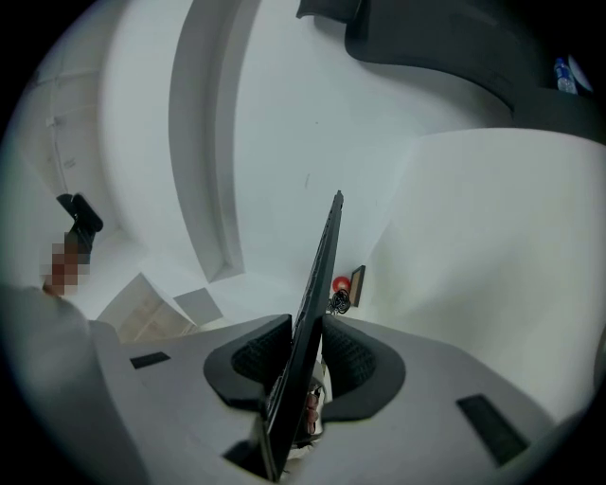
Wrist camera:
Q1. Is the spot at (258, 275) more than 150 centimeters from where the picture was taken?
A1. No.

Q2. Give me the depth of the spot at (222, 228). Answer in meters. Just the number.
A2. 0.608

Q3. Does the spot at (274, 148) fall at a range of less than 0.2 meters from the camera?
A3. No.

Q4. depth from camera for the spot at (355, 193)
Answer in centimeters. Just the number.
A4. 43.3

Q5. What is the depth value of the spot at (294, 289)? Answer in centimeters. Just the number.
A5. 64.7

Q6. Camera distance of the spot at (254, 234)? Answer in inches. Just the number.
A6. 22.9

